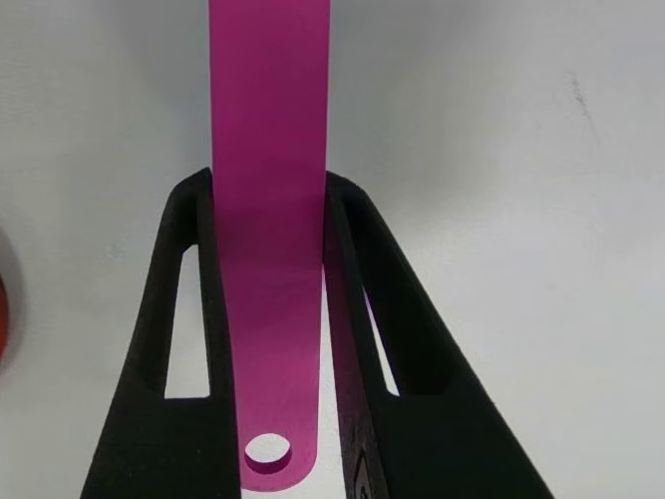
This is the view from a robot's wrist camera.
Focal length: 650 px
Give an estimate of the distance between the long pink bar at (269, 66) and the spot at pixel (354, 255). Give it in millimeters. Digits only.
34
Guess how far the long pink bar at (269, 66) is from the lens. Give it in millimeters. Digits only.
105
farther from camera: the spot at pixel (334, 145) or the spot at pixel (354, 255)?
spot at pixel (334, 145)
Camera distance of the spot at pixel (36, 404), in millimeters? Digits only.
159
